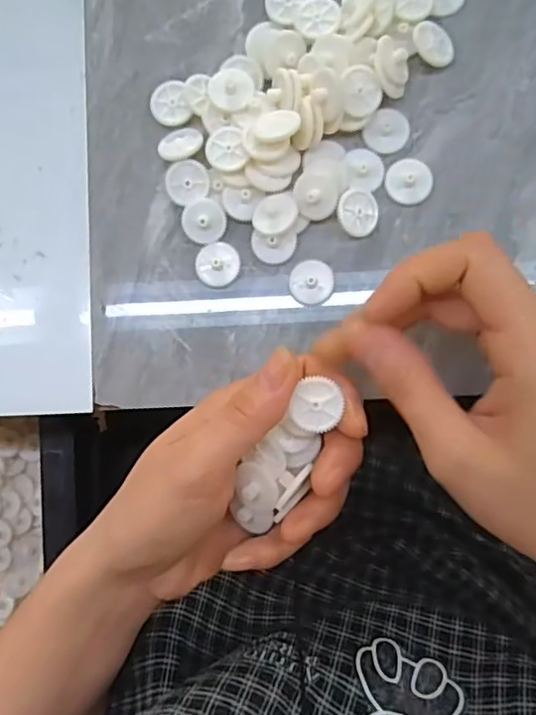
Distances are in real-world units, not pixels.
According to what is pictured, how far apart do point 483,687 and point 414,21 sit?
0.991 ft

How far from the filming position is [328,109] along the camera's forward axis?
0.852 ft

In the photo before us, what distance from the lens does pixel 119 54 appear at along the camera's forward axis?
292 mm

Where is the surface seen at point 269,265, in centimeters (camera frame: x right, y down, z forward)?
(0.1, -4.4, 27.9)

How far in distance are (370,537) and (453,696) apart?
0.330 feet

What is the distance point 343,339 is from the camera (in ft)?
0.728

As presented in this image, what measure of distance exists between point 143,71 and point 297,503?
22.3 centimetres

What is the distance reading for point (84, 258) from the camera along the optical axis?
0.957 feet

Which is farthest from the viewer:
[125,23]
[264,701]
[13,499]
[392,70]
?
[13,499]

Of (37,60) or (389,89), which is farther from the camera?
(37,60)

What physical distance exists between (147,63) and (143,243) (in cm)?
9.2

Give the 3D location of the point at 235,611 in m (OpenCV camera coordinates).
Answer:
(-0.017, 0.135, 0.312)

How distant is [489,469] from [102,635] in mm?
177

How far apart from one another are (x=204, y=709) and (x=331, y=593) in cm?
13.2

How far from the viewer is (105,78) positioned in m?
0.292

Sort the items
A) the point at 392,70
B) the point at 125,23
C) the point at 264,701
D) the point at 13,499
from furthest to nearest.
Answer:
1. the point at 13,499
2. the point at 125,23
3. the point at 392,70
4. the point at 264,701

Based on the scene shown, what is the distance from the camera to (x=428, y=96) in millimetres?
275

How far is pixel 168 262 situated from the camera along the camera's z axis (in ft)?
0.937

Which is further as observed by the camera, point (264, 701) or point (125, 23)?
point (125, 23)

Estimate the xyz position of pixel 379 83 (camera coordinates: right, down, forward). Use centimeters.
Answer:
(5.1, -12.5, 26.3)

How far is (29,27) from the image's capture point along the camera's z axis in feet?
0.974

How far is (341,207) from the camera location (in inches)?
10.44

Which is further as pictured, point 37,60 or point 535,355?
point 37,60
